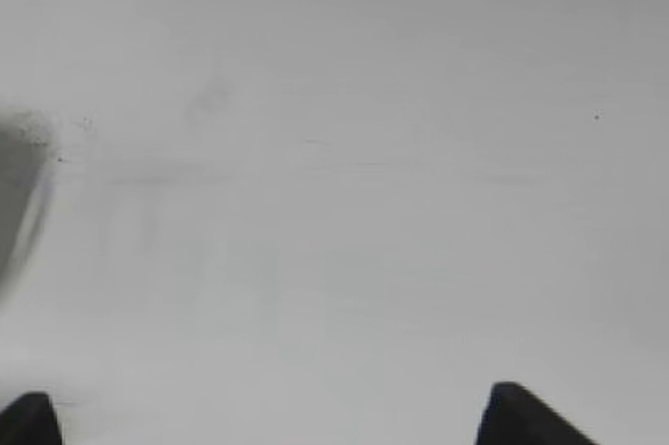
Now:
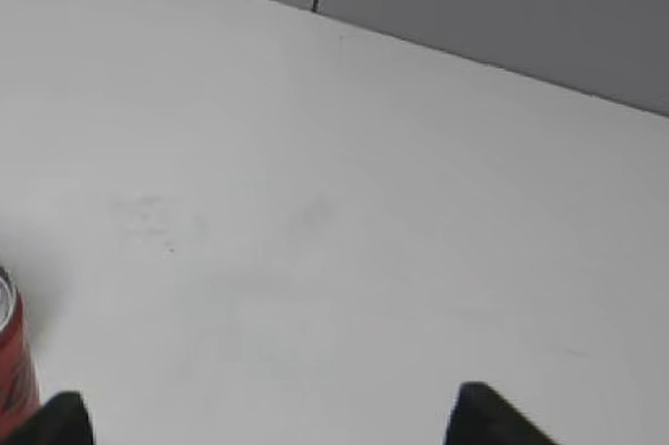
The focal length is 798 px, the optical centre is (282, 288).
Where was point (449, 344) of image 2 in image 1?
[390, 193]
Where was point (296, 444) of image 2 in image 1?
[248, 325]
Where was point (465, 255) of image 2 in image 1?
[387, 99]
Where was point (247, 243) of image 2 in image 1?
[149, 128]
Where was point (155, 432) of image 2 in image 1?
[90, 344]
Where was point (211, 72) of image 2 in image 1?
out of view
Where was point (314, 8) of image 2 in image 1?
out of view
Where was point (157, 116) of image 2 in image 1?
[17, 9]
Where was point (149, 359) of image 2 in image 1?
[65, 269]
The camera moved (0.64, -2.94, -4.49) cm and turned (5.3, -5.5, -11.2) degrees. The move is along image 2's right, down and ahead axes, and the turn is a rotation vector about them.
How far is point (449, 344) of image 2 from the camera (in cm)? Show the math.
Same point in image 1: (390, 193)
Lens distortion: small
Corrected for the turn = (390, 193) rotated by (-5.3, 5.5, 11.2) degrees = (478, 296)
Shift in y = 296 - 344 = -48 px
Pixels from centre = 296 - 288 = 8 px
Depth = (focal length * move down - pixels from centre * move ahead) / shift = (798 * (-2.94) - 8 * (-4.49)) / (-48) = (-2346.12 - (-35.92)) / (-48) = -2310.2 / (-48) = 48.1 cm
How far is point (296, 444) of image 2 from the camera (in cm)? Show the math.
Same point in image 1: (248, 325)
Lens distortion: small
Corrected for the turn = (248, 325) rotated by (-5.3, 5.5, 11.2) degrees = (310, 399)
Shift in y = 399 - 444 = -45 px
Pixels from centre = 399 - 288 = 111 px
Depth = (focal length * move down - pixels from centre * move ahead) / shift = (798 * (-2.94) - 111 * (-4.49)) / (-45) = (-2346.12 - (-498.39)) / (-45) = -1847.73 / (-45) = 41.1 cm
